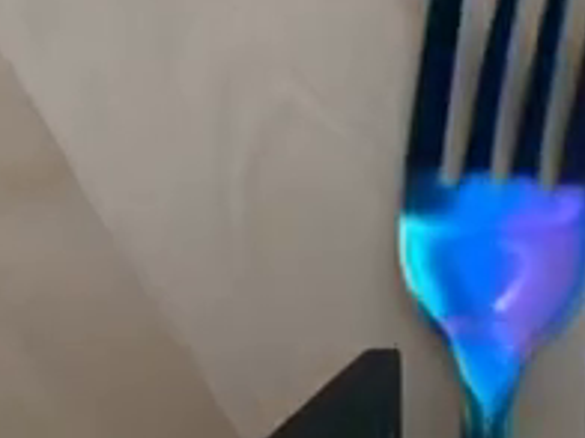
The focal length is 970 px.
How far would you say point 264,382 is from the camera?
0.124 metres

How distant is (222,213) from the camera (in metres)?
0.124

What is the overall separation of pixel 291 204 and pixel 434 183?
0.061 feet

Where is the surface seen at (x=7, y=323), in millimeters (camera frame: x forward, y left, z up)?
(125, 35, -13)

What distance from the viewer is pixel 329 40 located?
12.4 cm

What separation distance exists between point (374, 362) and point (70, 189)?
4.8cm

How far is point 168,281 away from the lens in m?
0.125

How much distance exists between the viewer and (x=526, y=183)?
0.119m

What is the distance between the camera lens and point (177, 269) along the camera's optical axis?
0.409 ft

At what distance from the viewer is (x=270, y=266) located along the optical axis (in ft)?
0.407

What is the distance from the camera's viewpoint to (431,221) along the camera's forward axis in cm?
11.8

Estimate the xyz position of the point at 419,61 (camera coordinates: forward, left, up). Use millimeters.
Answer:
(122, -16, 20)

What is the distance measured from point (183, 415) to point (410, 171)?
0.139 feet

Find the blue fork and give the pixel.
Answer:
[499,245]

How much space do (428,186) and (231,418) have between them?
0.127ft
